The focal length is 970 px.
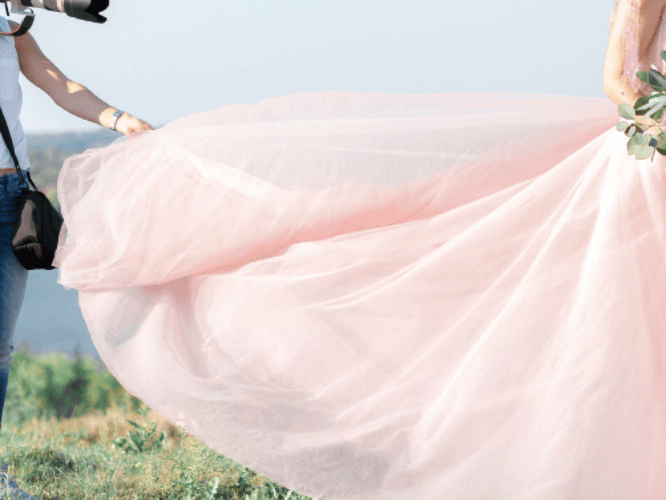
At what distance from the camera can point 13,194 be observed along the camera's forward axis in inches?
149

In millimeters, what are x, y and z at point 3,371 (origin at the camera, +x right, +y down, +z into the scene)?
(-1321, 485, 3902)

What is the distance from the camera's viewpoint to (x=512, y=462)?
3.19 metres

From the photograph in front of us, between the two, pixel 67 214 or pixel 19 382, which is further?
pixel 19 382

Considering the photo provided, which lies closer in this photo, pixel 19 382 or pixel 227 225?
pixel 227 225

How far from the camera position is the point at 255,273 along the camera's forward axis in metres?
3.62

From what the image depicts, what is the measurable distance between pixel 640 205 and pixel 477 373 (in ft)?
2.54

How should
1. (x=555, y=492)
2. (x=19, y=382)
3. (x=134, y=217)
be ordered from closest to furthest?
(x=555, y=492)
(x=134, y=217)
(x=19, y=382)

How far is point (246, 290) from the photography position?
11.8ft

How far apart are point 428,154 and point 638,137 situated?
77cm

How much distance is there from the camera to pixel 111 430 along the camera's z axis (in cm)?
605

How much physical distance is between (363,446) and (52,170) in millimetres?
1680

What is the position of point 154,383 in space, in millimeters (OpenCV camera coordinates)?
(-645, 481, 3540)

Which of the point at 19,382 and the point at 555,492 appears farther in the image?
the point at 19,382

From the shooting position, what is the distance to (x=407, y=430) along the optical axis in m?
3.33

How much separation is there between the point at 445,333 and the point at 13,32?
2.08m

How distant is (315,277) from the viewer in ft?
11.5

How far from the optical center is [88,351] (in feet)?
100

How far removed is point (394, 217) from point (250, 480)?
145 cm

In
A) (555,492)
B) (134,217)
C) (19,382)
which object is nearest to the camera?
(555,492)

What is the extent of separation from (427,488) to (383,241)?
86 cm

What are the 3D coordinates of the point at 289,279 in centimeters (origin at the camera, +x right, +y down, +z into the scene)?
(-16, 11, 353)

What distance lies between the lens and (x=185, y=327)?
3.67 metres
